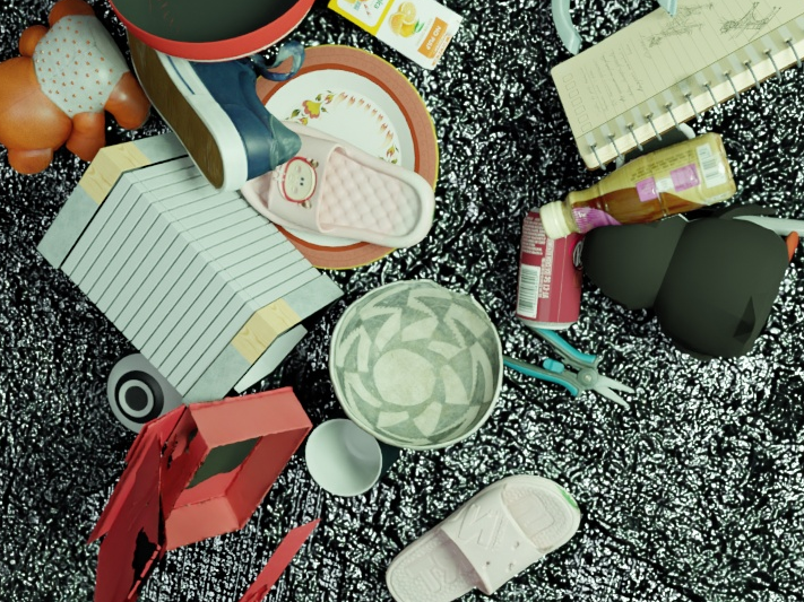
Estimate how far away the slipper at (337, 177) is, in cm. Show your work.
Edges: (265, 173), (425, 236)
Real size parallel to the image plane ≈ 17.5 cm
Apparent size = sqrt((425 - 265)^2 + (236 - 173)^2) = 172 px
Focal length ≈ 1040 px
Distance = focal length * real size / apparent size = 1040 * 17.5 / 172 = 105.8 cm
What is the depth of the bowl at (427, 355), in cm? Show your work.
Edges: (328, 365), (503, 365)
Real size parallel to the image plane ≈ 18.1 cm
Apparent size = 503 - 328 = 175 px
Distance = focal length * real size / apparent size = 1040 * 18.1 / 175 = 107.6 cm
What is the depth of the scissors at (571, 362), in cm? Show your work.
Edges: (509, 358), (624, 407)
Real size parallel to the image plane ≈ 12.9 cm
Apparent size = sqrt((624 - 509)^2 + (407 - 358)^2) = 125 px
Distance = focal length * real size / apparent size = 1040 * 12.9 / 125 = 107.3 cm
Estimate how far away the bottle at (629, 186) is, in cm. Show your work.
Edges: (542, 225), (729, 164)
Real size parallel to the image plane ≈ 17.3 cm
Apparent size = sqrt((729 - 542)^2 + (225 - 164)^2) = 197 px
Distance = focal length * real size / apparent size = 1040 * 17.3 / 197 = 91.3 cm
